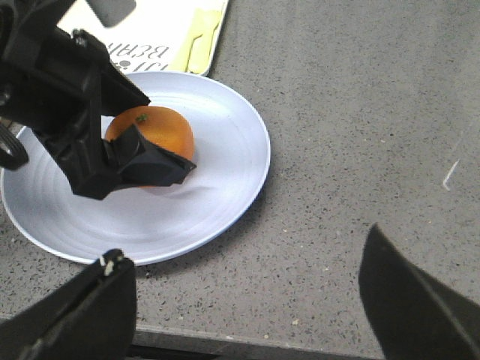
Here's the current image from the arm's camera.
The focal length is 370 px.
Input: How far does the arm still need to advance before the fingertips are even with the plate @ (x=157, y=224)?
Output: 17.5 cm
Input: The distance from the gripper fingertips to the orange is what?
Output: 21.7 cm
Input: So is the plate left of the fingers, or right of them?
Output: left
